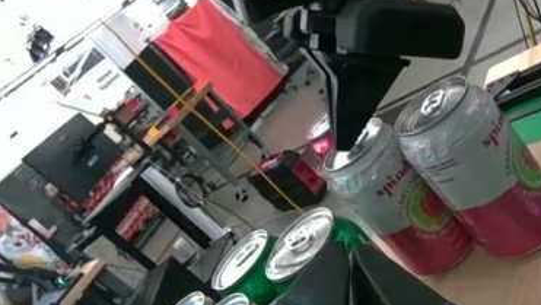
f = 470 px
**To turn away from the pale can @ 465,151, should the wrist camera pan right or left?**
Left.

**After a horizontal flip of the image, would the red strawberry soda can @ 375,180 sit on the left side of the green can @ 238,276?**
Yes.

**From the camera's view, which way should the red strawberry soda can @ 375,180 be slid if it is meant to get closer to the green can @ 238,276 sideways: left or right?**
Left.

